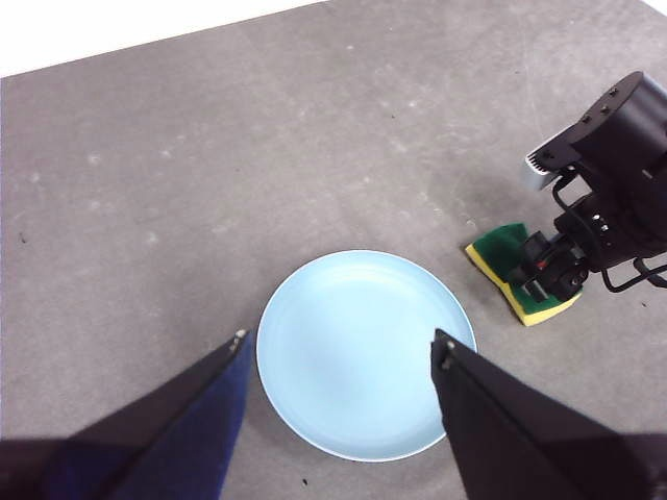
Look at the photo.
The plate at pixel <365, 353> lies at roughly 44.8 cm from the camera.
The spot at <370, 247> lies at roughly 52.3 cm from the camera.
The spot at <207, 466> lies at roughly 9.9 cm from the camera.
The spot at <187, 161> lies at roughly 57.4 cm from the camera.
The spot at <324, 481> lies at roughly 38.8 cm from the camera.
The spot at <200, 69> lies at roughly 67.3 cm from the camera.
